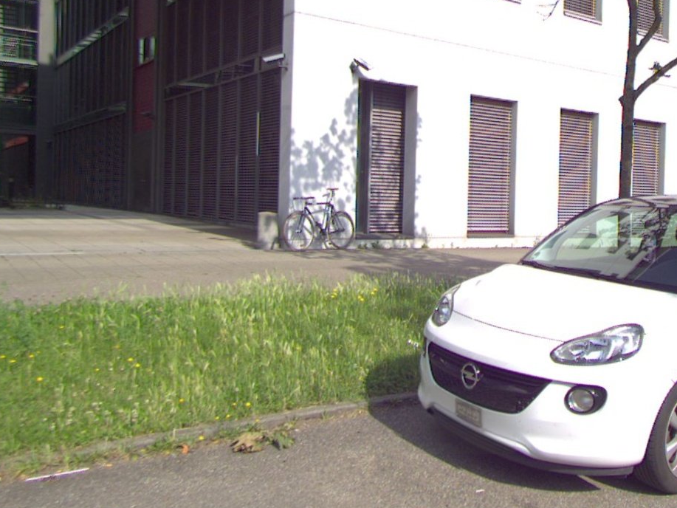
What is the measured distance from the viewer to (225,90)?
20.4 metres

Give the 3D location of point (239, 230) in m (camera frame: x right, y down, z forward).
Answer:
(-2.30, -0.58, 18.25)

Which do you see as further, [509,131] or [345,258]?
[509,131]

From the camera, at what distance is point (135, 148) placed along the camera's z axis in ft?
93.2

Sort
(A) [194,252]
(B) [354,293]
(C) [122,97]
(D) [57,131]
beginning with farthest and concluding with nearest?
(D) [57,131] > (C) [122,97] > (A) [194,252] > (B) [354,293]

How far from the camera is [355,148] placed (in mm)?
13767

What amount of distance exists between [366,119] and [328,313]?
865cm

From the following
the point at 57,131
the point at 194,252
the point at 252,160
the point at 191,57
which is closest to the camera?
the point at 194,252

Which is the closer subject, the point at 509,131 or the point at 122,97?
the point at 509,131

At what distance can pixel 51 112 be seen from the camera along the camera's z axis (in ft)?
141

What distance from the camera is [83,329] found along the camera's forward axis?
5.81 meters

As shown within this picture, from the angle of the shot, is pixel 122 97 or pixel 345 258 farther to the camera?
pixel 122 97

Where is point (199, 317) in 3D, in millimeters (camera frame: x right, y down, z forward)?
(-1041, 467, 5977)

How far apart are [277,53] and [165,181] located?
13.0m

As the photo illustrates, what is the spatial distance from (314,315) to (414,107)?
8944 mm

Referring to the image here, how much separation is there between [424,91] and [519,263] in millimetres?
10369

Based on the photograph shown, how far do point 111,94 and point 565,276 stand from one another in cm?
2957

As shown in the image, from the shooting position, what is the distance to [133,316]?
231 inches

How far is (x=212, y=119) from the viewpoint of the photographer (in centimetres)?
2148

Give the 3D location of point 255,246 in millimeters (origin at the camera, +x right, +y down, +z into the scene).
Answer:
(-1394, -141, 13360)

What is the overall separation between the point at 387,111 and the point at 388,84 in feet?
1.88

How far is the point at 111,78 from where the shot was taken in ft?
102

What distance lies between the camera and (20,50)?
42870 millimetres
